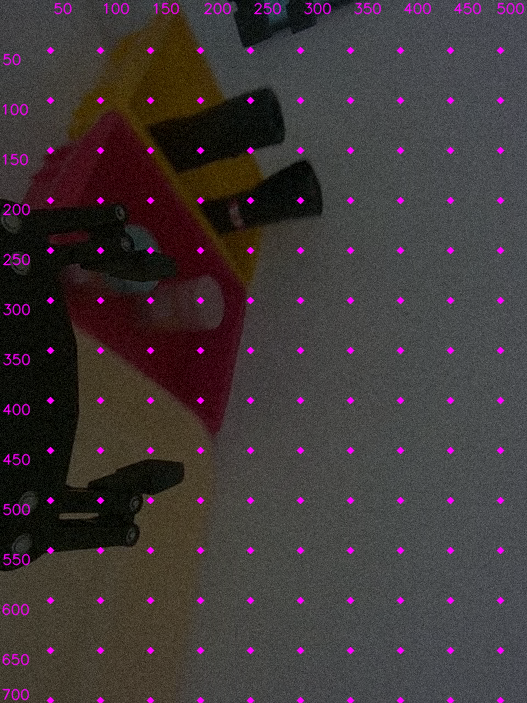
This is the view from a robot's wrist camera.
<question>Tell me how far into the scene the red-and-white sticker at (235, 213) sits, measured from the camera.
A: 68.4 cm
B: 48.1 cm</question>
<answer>B: 48.1 cm</answer>
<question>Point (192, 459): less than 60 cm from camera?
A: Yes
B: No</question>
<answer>A: Yes</answer>
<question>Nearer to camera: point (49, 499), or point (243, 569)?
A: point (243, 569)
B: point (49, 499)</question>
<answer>B: point (49, 499)</answer>
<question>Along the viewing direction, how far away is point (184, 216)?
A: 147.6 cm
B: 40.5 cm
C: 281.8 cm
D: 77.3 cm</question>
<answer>B: 40.5 cm</answer>
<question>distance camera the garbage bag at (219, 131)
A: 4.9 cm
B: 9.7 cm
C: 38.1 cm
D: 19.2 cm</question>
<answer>C: 38.1 cm</answer>
